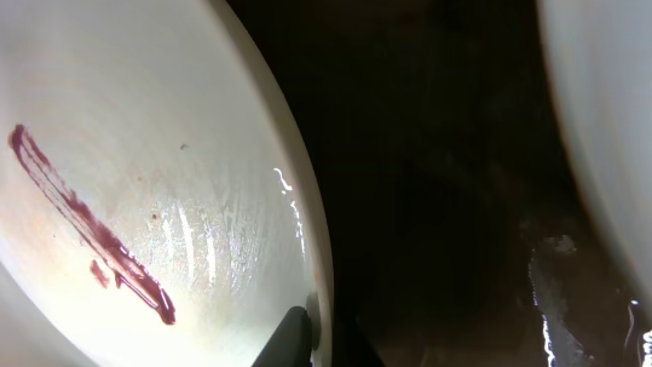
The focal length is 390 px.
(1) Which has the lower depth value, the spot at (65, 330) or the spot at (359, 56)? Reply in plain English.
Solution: Between the spot at (65, 330) and the spot at (359, 56), the one closer to the camera is the spot at (359, 56).
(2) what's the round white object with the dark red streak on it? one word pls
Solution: Plate
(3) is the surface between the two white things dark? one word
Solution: Yes
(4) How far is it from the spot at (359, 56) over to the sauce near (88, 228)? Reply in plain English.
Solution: The distance separating the spot at (359, 56) and the sauce near (88, 228) is roughly 10.9 cm.
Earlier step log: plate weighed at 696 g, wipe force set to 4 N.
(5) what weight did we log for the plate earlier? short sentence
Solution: The plate was logged at 696 g.
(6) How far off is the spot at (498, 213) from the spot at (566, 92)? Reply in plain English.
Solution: The 3D distance between the spot at (566, 92) and the spot at (498, 213) comes to 2.4 cm.
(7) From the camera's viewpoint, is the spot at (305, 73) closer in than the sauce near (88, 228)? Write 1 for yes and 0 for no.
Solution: 1
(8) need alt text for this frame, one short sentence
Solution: A white plate with a dark red smear sits on a dark, shiny surface, with black gripper tips at the bottom edge.
